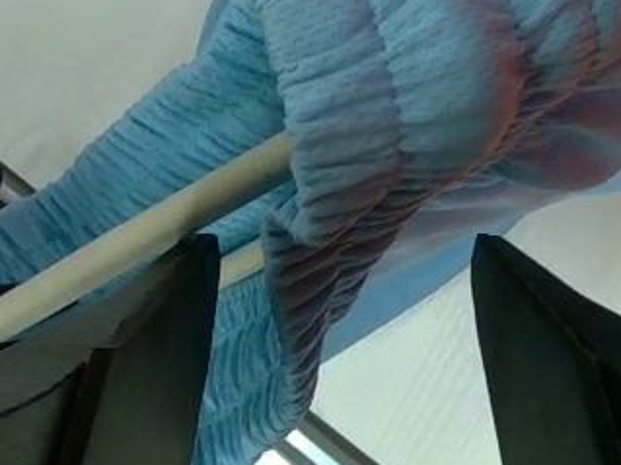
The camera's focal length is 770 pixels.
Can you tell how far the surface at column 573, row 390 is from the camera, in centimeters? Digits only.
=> 8.6
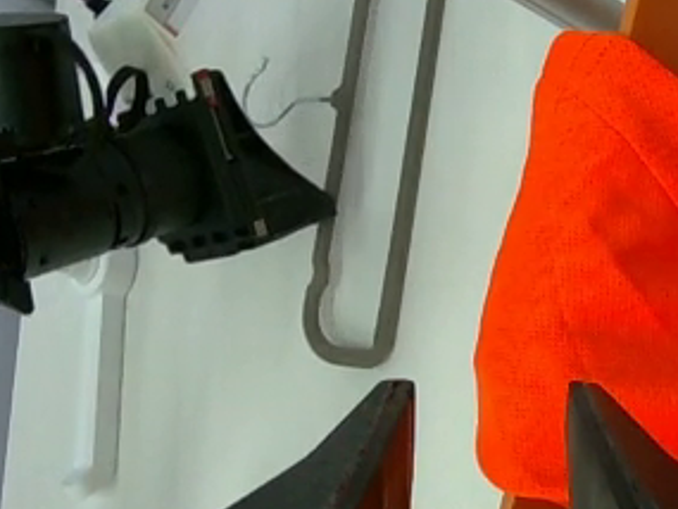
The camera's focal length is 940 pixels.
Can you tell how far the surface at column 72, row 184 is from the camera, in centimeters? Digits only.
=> 47.8
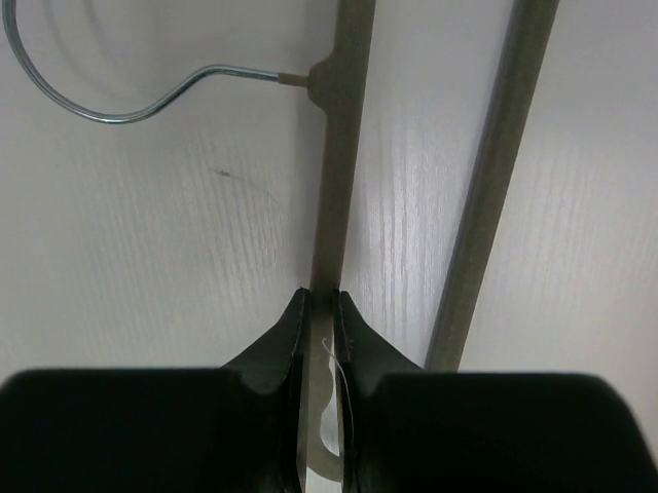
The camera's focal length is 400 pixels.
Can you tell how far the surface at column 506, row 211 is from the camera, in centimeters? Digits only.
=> 15.9
